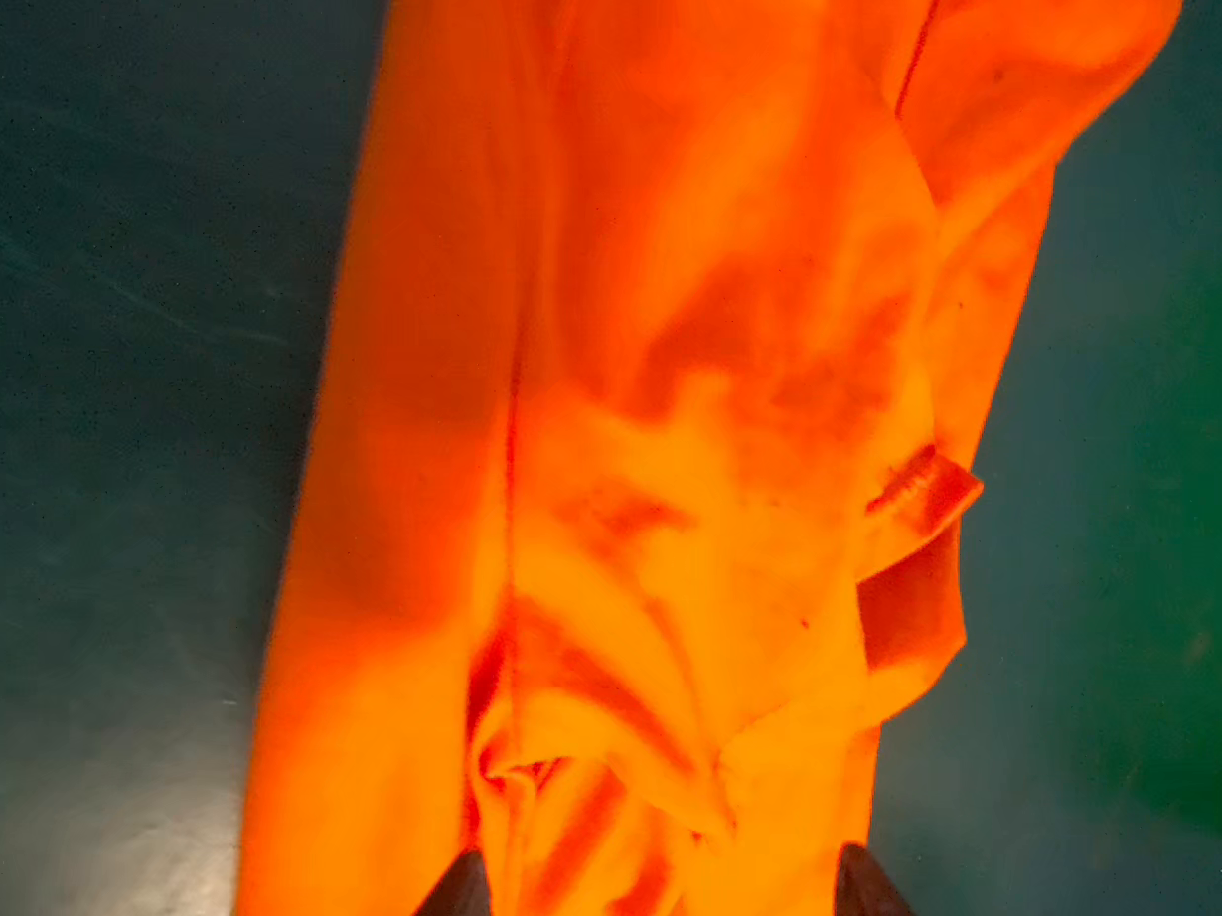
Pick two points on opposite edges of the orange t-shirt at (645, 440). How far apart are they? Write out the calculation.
Real size: about 15.7 cm
Endpoints: (322, 381), (969, 499)
Size in the image = sqrt((969 - 322)^2 + (499 - 381)^2) = 658 px
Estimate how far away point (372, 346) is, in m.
0.130
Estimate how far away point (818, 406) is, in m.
0.155
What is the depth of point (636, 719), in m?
0.152
